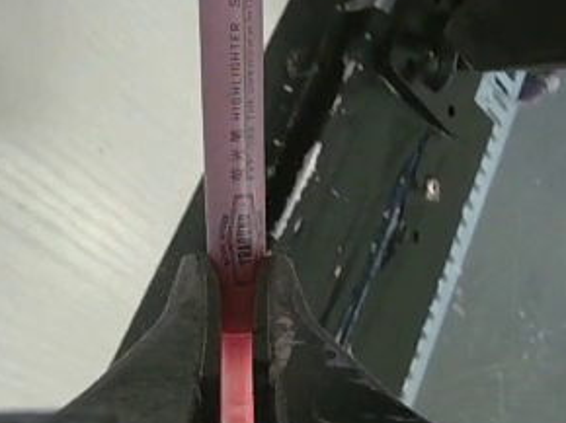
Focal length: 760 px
quick check: the spot at pixel <75, 209> or the spot at pixel <305, 141> closer to cam?
Answer: spot at pixel <75, 209>
How far is it from the spot at pixel <188, 73> over to the spot at pixel <467, 322>? Give it in inches. Digits only.
Answer: 9
Which one is closer up, the spot at pixel <233, 78> or the spot at pixel <170, 67>?
Answer: spot at pixel <233, 78>
Find the distance between the spot at pixel <118, 301> and the spot at pixel <233, 78>. Give it in inches. Digits only.
Answer: 6
What is the direct line distance between the spot at pixel <305, 141> and the spot at pixel <170, 67>? Give it in inches. Digits only.
Answer: 3
What's the distance from my viewpoint to the spot at pixel <188, 73>? Give it in inches. Digits only.
Answer: 11
Could you check if the spot at pixel <118, 301> is closer to the camera than 16 inches? (yes/no)
Answer: yes
does the spot at pixel <467, 322> sit further than 33 inches away from the lens
(yes/no)
Answer: no
